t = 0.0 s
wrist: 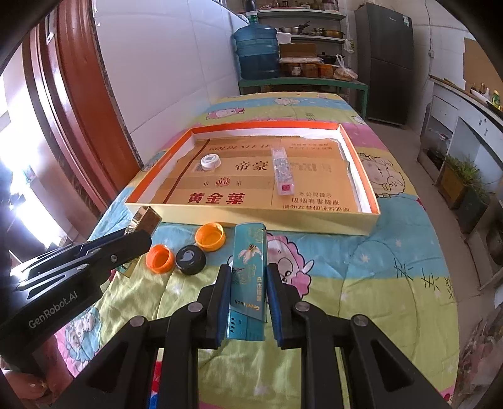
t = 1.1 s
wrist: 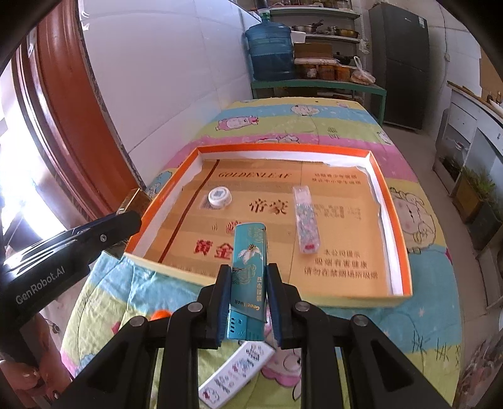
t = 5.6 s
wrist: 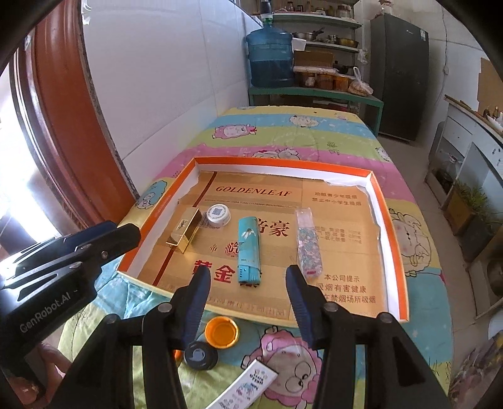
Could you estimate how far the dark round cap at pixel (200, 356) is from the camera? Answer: about 13.3 cm
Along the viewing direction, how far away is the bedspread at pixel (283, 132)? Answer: about 43.5 cm
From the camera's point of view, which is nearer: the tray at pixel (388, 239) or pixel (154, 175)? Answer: the tray at pixel (388, 239)
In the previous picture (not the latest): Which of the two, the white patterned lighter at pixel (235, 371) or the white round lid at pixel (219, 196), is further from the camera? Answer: the white round lid
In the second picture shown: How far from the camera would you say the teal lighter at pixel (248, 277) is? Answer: about 11.4 cm
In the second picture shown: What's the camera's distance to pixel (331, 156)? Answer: about 27.3 cm
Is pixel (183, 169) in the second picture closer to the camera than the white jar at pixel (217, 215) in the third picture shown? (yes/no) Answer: no
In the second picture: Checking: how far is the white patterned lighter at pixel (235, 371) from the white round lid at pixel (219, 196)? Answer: about 19.8 cm
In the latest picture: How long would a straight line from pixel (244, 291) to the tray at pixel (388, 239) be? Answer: about 17.5 cm
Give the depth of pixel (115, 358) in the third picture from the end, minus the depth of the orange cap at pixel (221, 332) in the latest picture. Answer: -11.0 cm
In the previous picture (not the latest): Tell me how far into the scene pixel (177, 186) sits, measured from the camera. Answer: about 28.3 cm
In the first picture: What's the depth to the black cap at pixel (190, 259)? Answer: about 17.5 cm
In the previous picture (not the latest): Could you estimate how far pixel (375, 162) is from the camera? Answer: about 22.4 cm
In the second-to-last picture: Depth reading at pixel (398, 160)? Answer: about 27.5 cm
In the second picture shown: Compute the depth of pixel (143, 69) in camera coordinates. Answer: about 25.7 cm
